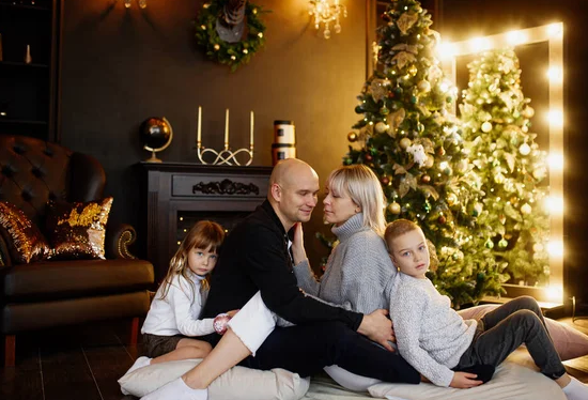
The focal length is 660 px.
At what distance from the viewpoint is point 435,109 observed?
4.80 metres

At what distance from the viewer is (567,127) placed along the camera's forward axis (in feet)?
16.9

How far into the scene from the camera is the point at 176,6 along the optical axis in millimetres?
5509

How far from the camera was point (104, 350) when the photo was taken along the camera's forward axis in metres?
3.74

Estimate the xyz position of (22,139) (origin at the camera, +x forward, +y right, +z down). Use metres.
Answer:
(4.49, -1.84, -0.41)

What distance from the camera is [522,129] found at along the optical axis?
547 cm

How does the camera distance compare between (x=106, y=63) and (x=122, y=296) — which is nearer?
(x=122, y=296)

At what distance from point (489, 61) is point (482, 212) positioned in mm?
1329

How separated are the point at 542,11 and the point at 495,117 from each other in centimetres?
94

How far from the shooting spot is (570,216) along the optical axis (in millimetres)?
5162

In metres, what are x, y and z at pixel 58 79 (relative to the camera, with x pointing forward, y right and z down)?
(5.03, -1.80, -0.92)

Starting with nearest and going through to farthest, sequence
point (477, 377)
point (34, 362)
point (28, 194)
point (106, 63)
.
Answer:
1. point (477, 377)
2. point (34, 362)
3. point (28, 194)
4. point (106, 63)

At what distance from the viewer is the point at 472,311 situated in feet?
10.4

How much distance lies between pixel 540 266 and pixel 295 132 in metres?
2.39

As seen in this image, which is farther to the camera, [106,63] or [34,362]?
[106,63]

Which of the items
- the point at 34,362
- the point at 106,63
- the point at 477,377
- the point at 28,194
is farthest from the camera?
the point at 106,63

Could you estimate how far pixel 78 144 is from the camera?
5185mm

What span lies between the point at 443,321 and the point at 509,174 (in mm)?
3278

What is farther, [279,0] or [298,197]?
[279,0]

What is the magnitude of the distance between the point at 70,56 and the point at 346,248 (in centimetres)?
337

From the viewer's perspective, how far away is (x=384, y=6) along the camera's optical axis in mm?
6524

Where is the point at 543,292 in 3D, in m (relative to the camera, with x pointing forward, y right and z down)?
(5.23, 2.00, 0.74)

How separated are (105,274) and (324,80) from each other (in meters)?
3.13
